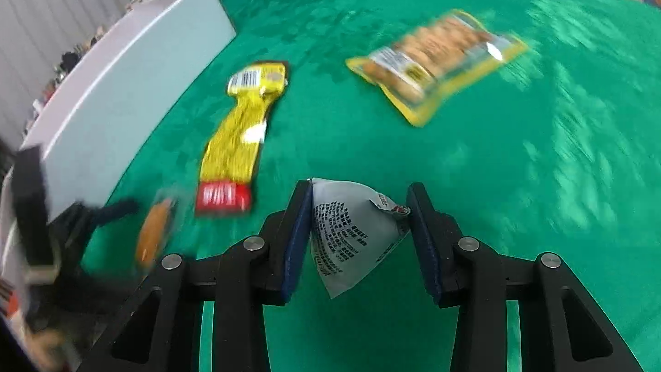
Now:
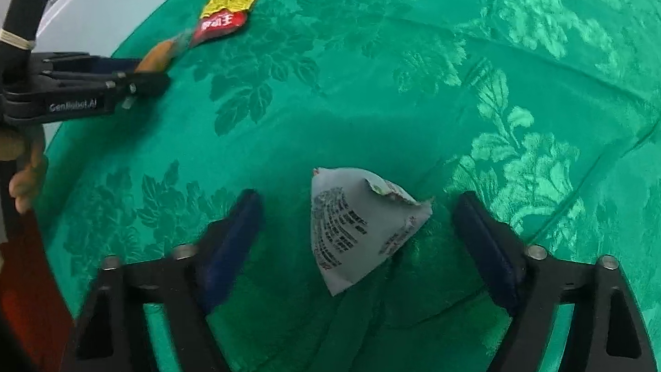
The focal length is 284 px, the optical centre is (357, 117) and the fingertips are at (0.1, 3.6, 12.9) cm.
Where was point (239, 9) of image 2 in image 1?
[241, 176]
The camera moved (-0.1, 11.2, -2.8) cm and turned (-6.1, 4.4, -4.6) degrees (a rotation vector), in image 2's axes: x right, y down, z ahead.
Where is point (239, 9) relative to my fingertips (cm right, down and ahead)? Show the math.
In image 1: (241, 176)
Lens distortion: too large to triangulate
Depth: about 23.1 cm
Right of the camera: about -10.8 cm
Down from the camera: about -9.9 cm
Offset = (right, down, depth) - fingertips = (-10.8, -9.9, 23.1) - (0.1, 3.6, 12.9) = (-10.9, -13.5, 10.2) cm
Between the fingers? no
